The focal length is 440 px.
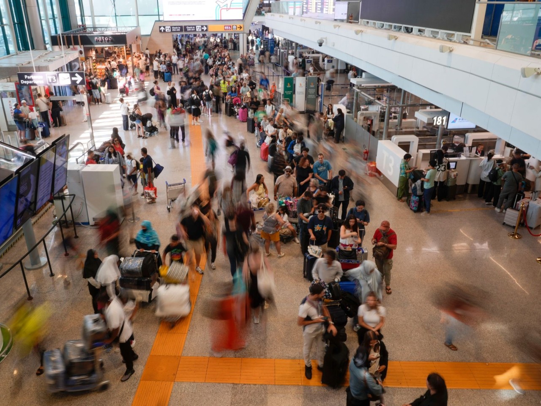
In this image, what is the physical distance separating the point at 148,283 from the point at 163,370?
1461mm

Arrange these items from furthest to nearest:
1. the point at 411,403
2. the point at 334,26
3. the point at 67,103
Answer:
1. the point at 67,103
2. the point at 334,26
3. the point at 411,403

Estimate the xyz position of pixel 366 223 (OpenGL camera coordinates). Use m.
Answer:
(1.67, -0.35, -7.64)

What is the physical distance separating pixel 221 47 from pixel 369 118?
29158 millimetres

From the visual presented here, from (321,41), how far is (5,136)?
45.3 ft

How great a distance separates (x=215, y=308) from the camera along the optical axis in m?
6.35

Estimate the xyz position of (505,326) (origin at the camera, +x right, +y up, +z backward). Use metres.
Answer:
(3.56, -1.87, -6.66)

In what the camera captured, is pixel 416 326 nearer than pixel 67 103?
Yes

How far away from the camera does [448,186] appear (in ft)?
36.4

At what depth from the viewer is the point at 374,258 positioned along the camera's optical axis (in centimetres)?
749

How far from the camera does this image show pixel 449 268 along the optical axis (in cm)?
816

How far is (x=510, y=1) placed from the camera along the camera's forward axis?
284 inches

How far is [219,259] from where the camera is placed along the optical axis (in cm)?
852

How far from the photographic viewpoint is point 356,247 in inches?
282

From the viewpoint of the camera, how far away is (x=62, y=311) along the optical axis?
22.8 ft

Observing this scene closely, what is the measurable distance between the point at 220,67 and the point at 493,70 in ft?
66.7

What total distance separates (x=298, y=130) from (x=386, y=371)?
1047cm

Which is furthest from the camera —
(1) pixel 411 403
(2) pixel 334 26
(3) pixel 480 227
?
(2) pixel 334 26

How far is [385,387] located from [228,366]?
2.05m

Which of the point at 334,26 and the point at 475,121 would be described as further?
the point at 334,26

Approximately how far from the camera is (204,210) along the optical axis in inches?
331

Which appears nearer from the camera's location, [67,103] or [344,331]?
[344,331]

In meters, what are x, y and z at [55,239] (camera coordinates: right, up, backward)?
(-4.46, -0.75, -9.24)
